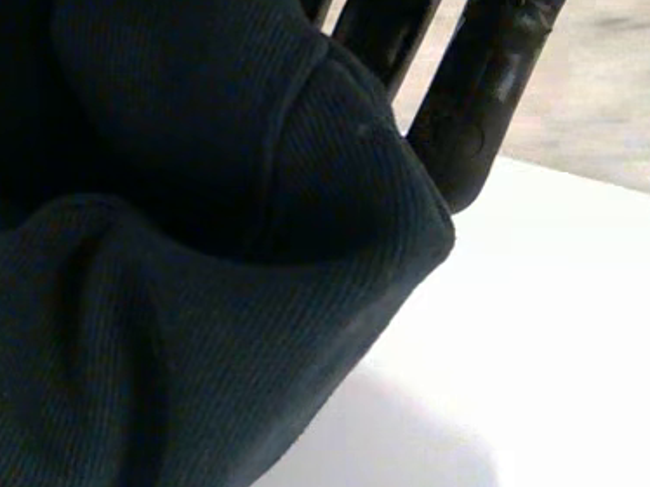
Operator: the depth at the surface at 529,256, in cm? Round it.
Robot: 34
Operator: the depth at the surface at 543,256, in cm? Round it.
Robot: 34
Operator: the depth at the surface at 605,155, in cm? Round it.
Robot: 51
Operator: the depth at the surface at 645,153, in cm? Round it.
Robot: 51
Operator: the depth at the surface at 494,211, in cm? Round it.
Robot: 39
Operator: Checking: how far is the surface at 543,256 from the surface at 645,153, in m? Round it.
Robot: 0.22
